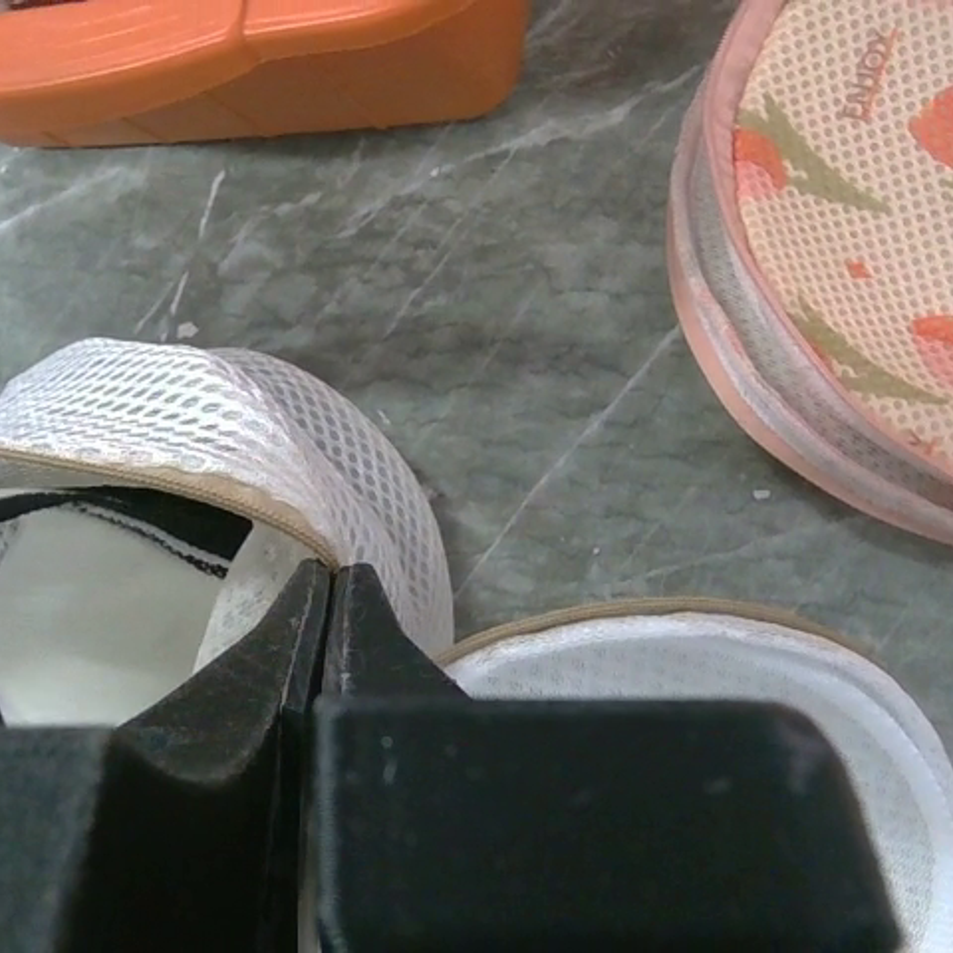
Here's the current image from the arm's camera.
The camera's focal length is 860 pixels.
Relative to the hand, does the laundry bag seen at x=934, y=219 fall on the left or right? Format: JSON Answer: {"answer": "right"}
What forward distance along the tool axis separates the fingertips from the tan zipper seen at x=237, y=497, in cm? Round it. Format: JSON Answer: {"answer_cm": 2}
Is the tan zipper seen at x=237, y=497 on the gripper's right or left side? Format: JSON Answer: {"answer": "left"}
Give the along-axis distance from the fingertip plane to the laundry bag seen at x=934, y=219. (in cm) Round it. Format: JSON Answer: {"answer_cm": 11}
